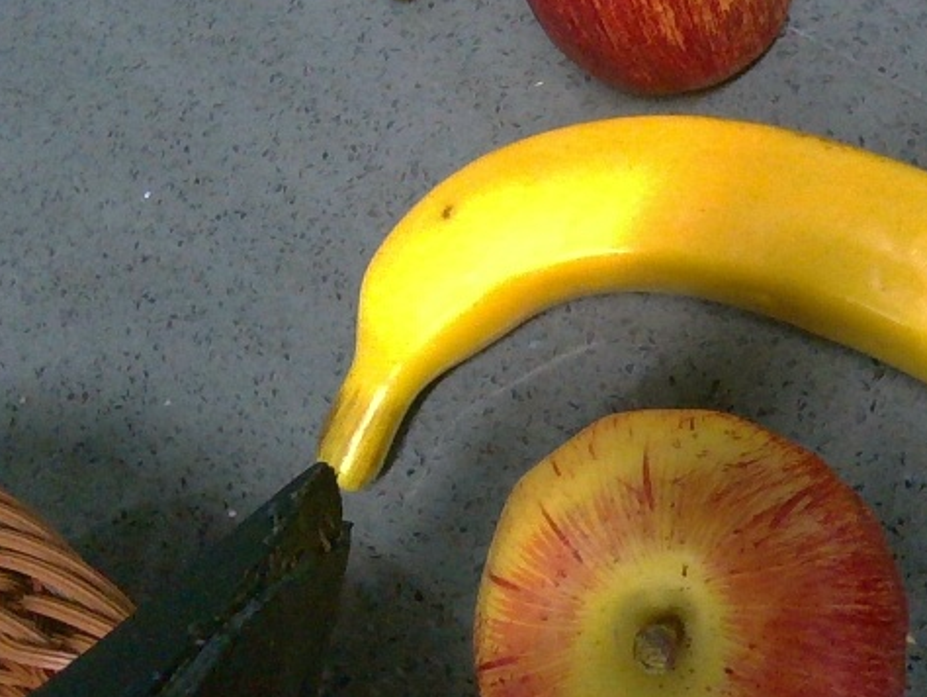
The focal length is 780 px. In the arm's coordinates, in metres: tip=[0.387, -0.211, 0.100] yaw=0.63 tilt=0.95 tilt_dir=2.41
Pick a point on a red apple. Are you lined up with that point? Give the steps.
Red apple: at (687, 609)
Going straight down, the gripper lands at: (661, 485)
Error right in the picture ≈ 0.003 m
Error up in the picture ≈ -0.016 m
Picture right, in the arm's axes = (cos(yaw), sin(yaw)) = (cos(0.63), sin(0.63)) = (0.808, 0.589)
Picture up, in the arm's axes = (-sin(yaw), cos(yaw)) = (-0.589, 0.808)
Move = error right · picture right + error up · picture up = 0.003 · (0.808, 0.589) + (-0.016) · (-0.589, 0.808) = (0.012, -0.011) m
New position = tip + move = (0.387, -0.211) + (0.012, -0.011) = (0.399, -0.222) m
Distance to move = √(0.012² + (-0.011)²) = 0.016 m
Lined up (within 0.02 m)? 0.016 < 0.02, so yes
